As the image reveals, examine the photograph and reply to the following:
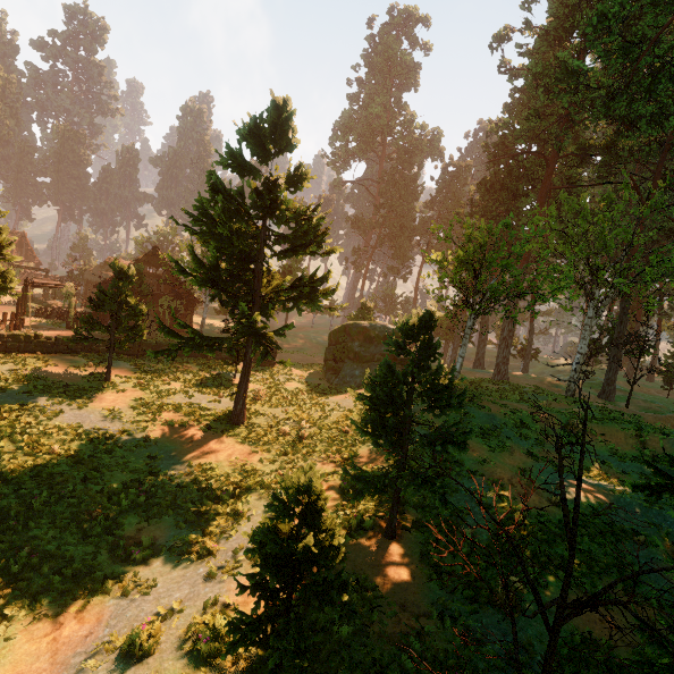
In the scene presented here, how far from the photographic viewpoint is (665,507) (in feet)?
43.6

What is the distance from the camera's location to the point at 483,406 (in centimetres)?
1962

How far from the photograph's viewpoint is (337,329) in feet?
91.7

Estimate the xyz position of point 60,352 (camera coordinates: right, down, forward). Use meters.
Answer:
(-16.68, 0.89, 21.99)

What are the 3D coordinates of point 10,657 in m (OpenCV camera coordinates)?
(-6.04, 5.92, 6.84)

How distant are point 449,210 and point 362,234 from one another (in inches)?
559

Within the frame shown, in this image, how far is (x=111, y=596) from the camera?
8296mm

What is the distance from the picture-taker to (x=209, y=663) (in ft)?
20.5

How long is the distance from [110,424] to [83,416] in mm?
1194

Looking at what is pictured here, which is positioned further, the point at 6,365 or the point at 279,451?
the point at 6,365

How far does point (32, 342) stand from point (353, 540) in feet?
71.1

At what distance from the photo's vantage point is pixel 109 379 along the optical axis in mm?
18890

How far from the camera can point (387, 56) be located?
183 feet

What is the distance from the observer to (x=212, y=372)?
25182mm

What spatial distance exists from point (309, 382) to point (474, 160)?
64804 millimetres

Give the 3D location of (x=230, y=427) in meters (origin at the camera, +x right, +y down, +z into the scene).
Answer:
(-4.91, 4.15, 16.89)

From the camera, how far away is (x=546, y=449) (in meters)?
17.1

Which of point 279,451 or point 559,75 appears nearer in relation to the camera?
point 279,451

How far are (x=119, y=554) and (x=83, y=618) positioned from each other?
1724mm

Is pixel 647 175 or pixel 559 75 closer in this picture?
pixel 559 75

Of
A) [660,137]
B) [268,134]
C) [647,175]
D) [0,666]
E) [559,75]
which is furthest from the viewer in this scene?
[647,175]

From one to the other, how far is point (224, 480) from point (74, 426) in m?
6.68

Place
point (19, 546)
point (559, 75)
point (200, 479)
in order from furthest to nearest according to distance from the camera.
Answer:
point (559, 75), point (200, 479), point (19, 546)
